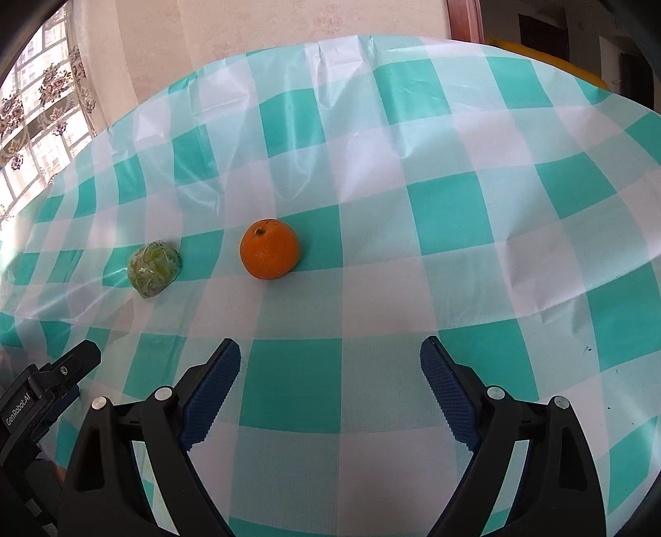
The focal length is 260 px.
Input: If the wrapped green fruit at column 154, row 269 and the orange at column 269, row 249 traded places, would the wrapped green fruit at column 154, row 269 then be on the left or right of the orange at column 269, row 249 in the photo?
Output: right
Input: If the wrist camera rolled 180 degrees about its lens axis, on which side of the wrapped green fruit at column 154, row 269 would the orange at column 269, row 249 appear, left or right?
Output: left
